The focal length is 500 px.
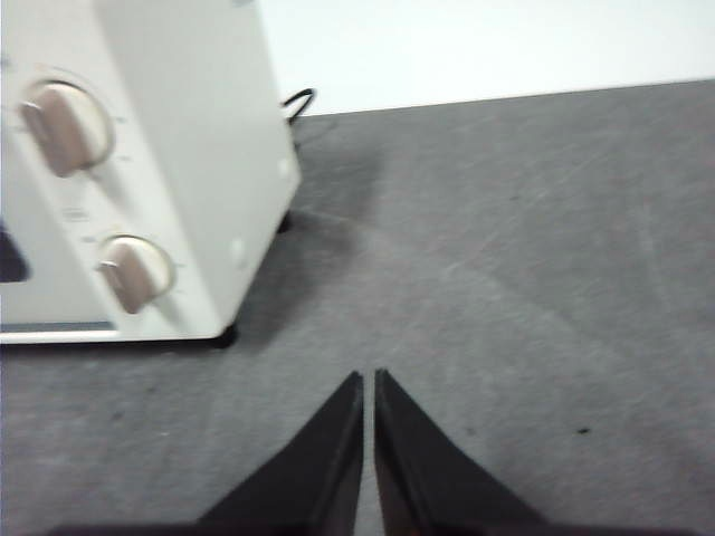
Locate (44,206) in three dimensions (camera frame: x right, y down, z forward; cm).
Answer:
(-15.6, -2.9, 24.5)

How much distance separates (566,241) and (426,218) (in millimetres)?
113

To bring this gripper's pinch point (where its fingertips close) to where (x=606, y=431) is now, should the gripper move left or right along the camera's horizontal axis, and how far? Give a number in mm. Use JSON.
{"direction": "right", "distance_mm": 110}

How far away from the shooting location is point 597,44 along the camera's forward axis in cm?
61.6

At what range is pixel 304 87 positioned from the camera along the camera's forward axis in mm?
677

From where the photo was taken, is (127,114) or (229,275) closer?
(127,114)

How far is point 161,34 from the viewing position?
230mm

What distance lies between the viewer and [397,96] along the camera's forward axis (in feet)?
2.212

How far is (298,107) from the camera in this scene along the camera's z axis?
641 mm

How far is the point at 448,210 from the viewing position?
42.8 centimetres

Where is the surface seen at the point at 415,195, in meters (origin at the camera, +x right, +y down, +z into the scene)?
(0.044, -0.064, 0.458)

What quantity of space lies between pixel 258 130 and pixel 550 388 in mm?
244

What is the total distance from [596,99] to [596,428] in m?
0.495

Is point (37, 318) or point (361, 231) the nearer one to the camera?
point (37, 318)

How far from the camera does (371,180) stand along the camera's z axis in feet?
1.633

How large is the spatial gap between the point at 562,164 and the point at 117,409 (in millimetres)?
412

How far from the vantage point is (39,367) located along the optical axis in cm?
32.1

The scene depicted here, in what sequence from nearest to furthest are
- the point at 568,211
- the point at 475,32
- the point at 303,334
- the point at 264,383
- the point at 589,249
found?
the point at 264,383 < the point at 303,334 < the point at 589,249 < the point at 568,211 < the point at 475,32

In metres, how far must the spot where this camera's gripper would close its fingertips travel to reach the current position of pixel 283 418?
0.157

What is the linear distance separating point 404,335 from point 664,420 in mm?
138

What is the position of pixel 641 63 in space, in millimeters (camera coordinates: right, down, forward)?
(339, -251, 623)

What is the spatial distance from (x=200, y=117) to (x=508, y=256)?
8.78 inches

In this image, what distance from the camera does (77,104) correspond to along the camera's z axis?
21.0 cm

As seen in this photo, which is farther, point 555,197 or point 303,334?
point 555,197

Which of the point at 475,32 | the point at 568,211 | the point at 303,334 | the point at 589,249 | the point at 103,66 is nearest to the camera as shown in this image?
the point at 103,66

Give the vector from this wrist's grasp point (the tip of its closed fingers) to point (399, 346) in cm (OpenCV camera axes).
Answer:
(1.8, 1.8, 17.5)

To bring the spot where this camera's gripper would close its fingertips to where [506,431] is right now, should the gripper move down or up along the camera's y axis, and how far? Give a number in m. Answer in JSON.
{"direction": "down", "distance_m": 0.049}
